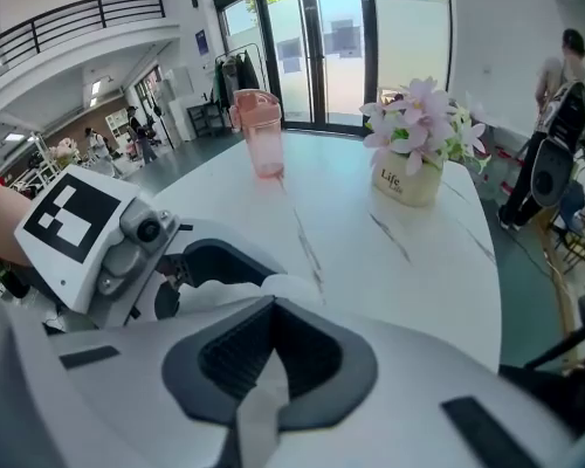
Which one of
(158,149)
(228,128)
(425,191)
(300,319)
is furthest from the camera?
(158,149)

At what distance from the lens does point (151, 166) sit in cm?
287.5

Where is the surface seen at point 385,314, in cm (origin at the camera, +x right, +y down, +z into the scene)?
(10.4, 9.1, 18.2)

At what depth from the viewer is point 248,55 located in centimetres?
187.5

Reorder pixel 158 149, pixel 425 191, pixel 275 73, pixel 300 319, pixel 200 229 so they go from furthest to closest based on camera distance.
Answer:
pixel 158 149, pixel 275 73, pixel 425 191, pixel 200 229, pixel 300 319

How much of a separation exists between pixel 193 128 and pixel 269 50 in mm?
2404

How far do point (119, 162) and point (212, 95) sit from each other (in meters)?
3.112

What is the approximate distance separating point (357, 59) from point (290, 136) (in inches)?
90.34

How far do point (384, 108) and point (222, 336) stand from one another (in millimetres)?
297

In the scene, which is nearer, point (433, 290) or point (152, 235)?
point (152, 235)

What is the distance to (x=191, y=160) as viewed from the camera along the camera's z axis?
2621 millimetres

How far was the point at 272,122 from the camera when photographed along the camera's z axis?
29.3cm

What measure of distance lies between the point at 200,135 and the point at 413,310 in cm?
445.7

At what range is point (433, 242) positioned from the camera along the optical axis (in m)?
0.230

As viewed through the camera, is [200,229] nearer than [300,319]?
No

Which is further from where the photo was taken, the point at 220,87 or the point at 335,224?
the point at 220,87

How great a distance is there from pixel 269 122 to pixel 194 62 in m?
3.991

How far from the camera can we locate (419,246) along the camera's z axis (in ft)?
0.755

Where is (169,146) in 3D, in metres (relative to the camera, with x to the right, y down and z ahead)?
(-3.096, -2.145, 3.501)

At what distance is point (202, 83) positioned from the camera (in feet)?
8.089

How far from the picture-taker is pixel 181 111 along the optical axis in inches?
112.85

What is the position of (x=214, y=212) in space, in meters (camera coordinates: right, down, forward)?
(-0.150, -0.040, 0.320)

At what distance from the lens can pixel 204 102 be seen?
2.772 metres
